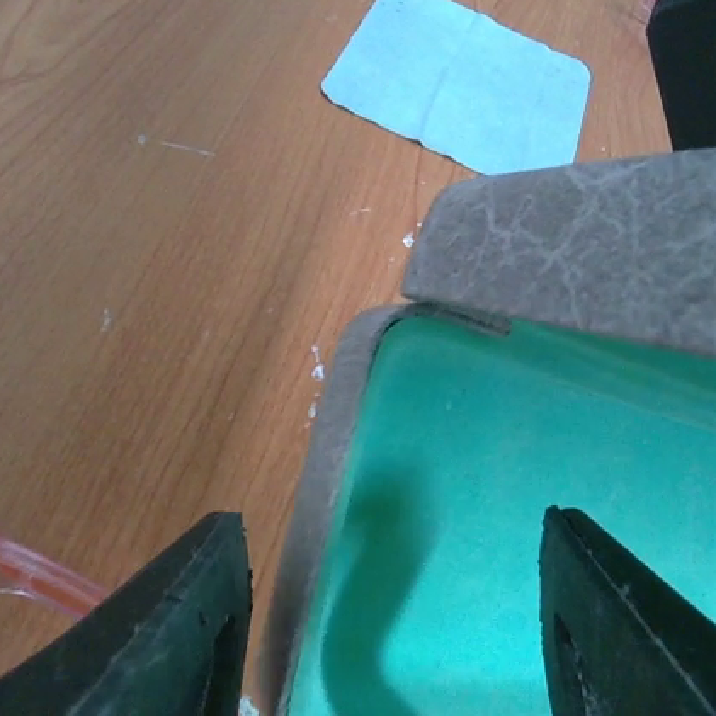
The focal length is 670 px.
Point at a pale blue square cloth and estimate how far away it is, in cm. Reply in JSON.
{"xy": [432, 70], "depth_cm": 37.4}
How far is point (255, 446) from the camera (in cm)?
23.4
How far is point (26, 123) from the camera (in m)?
0.274
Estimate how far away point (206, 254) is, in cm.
26.8
